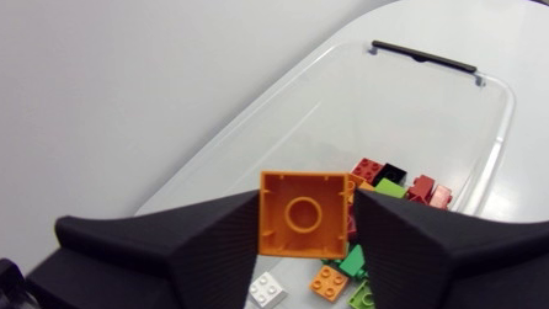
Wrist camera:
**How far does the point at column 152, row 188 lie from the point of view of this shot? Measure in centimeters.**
48.2 cm

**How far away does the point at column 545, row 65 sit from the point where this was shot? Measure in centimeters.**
34.3 cm

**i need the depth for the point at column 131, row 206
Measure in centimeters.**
46.2 cm

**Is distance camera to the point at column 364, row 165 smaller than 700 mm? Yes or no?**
Yes

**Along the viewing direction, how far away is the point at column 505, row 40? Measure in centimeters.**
42.8 cm

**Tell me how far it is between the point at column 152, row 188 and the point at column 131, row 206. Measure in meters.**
0.053 m

